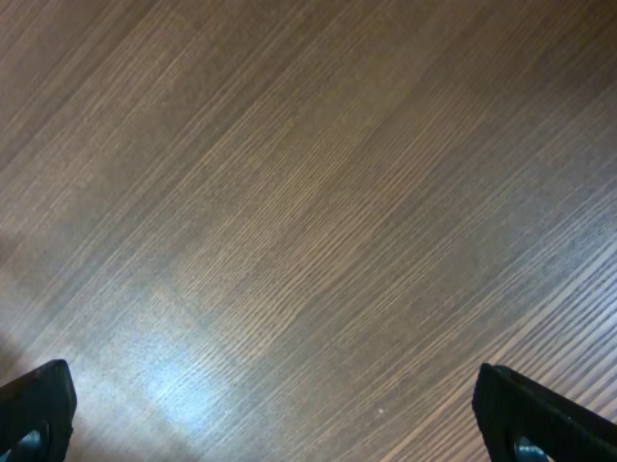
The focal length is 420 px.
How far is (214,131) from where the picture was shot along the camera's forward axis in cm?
32.3

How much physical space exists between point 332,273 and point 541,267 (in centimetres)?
14.7

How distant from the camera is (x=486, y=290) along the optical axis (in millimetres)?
305

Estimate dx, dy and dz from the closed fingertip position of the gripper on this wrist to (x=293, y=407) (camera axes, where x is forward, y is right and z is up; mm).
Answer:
(228, -6, -103)

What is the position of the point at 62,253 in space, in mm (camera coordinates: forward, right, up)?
(341, -209, -19)

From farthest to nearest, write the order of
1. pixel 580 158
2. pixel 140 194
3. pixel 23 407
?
pixel 140 194 → pixel 580 158 → pixel 23 407

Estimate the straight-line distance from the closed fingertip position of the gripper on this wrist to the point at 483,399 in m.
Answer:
0.045

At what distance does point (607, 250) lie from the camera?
0.970 ft

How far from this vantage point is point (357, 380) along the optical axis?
0.317 meters

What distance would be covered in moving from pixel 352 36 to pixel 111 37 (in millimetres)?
196

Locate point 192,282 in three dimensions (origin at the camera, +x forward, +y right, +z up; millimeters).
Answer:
(329, -93, -42)

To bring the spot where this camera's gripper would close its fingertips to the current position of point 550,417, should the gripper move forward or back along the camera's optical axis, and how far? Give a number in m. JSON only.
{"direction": "back", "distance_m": 0.022}

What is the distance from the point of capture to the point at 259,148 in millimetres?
320

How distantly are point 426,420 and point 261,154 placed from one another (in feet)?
0.768

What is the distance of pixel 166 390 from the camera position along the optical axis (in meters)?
0.334

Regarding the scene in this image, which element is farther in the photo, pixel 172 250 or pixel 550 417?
pixel 172 250

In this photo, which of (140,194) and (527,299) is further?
(140,194)

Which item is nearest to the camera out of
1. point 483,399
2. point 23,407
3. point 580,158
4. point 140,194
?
point 23,407

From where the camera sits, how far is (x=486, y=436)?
0.095 m

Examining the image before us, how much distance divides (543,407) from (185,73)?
0.325m

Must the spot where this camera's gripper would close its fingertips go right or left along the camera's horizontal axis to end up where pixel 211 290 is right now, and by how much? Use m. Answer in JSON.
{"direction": "left", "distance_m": 0.072}

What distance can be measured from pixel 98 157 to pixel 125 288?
4.37 inches

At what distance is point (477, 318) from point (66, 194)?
0.340 metres

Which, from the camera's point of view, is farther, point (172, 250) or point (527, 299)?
point (172, 250)

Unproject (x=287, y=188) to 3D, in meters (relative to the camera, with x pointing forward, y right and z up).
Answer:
(0.318, -0.017, 0.033)

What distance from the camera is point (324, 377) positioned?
32.0 centimetres

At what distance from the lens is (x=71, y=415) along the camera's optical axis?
0.090 metres
